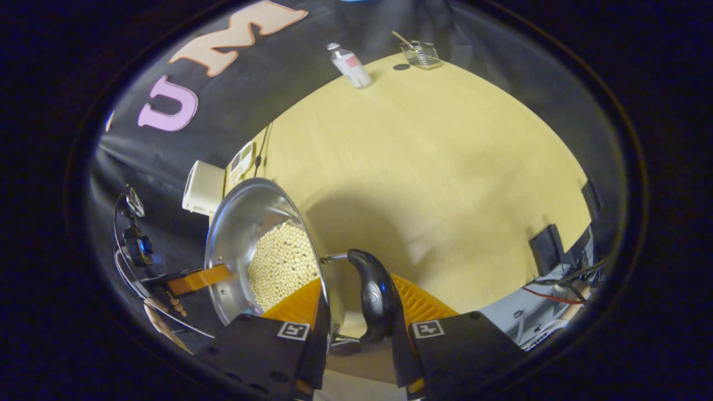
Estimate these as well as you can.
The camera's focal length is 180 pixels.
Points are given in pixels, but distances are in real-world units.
the spot at pixel (x=293, y=197) / the spot at pixel (x=406, y=96) distance:
38.3 cm
depth reading for the spot at pixel (x=413, y=86):
33.6 cm
the spot at pixel (x=386, y=83) range from camera:
37.7 cm
closest to lens, the spot at pixel (x=288, y=78) or the spot at pixel (x=406, y=96):
the spot at pixel (x=406, y=96)
distance from camera to the spot at pixel (x=293, y=197):
39.6 cm
closer one (the spot at pixel (x=277, y=145), the spot at pixel (x=353, y=195)):
the spot at pixel (x=353, y=195)
distance the spot at pixel (x=413, y=86) to the spot at pixel (x=288, y=78):
40.9 cm
